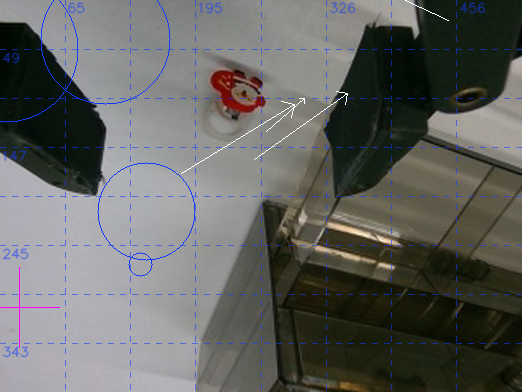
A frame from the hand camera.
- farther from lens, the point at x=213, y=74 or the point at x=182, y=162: The point at x=182, y=162
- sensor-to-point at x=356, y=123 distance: 7.7 cm
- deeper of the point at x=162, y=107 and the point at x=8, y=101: The point at x=162, y=107
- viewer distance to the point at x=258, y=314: 14.9 cm
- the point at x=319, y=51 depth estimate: 15.9 cm
